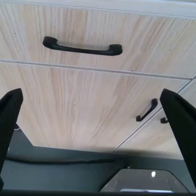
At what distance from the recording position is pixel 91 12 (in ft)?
0.769

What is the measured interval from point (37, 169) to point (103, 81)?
745mm

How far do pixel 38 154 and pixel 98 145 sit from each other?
1.150 feet

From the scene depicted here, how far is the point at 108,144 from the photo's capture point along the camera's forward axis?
0.817 meters

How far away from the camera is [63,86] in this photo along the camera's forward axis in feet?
1.306

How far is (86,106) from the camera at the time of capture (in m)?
0.485

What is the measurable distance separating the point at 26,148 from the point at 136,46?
86.8 cm

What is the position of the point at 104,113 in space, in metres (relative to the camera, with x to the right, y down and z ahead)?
(0.019, 0.042, 0.516)

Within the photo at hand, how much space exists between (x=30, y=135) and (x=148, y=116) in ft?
1.623

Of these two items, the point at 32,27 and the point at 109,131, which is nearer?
the point at 32,27

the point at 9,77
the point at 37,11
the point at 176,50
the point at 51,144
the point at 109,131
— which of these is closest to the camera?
the point at 37,11

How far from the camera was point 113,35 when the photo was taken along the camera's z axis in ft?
0.886

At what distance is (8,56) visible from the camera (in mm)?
316

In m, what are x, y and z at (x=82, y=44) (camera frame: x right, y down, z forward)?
(-0.025, -0.084, 0.287)

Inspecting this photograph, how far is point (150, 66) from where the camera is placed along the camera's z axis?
12.97 inches

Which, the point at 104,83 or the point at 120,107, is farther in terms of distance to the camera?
the point at 120,107

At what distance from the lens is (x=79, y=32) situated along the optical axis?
26.6 cm
